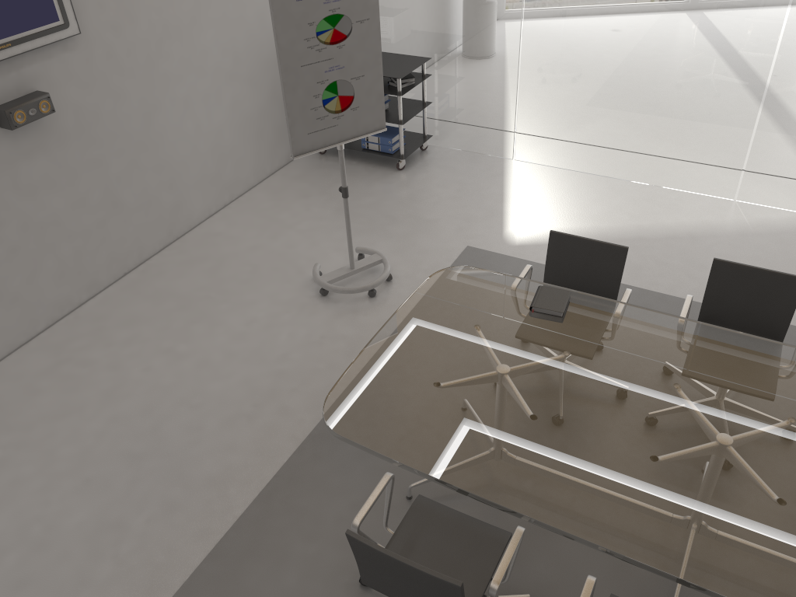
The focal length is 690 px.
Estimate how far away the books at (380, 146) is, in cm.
629.7
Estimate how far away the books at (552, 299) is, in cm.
334.3
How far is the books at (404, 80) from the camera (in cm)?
594.3
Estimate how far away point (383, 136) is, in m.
6.216
